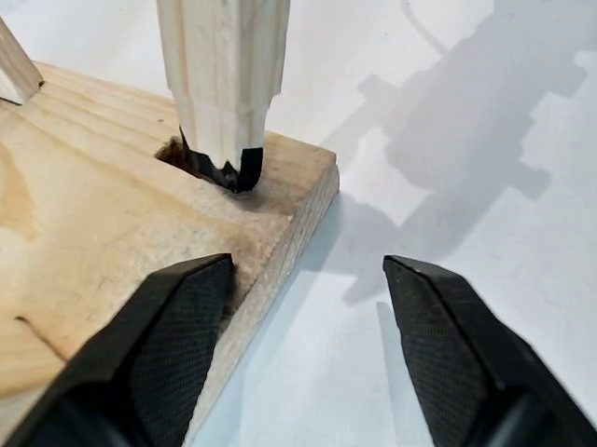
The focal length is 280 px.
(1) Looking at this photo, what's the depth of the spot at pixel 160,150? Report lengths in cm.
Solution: 12.8 cm
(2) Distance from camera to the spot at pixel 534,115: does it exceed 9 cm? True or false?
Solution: true
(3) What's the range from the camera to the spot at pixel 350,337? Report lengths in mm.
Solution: 113 mm
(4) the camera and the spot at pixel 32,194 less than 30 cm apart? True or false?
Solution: true
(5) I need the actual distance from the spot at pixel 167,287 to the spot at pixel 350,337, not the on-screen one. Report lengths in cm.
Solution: 7.4 cm
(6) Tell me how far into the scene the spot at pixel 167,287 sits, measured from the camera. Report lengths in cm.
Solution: 6.7 cm
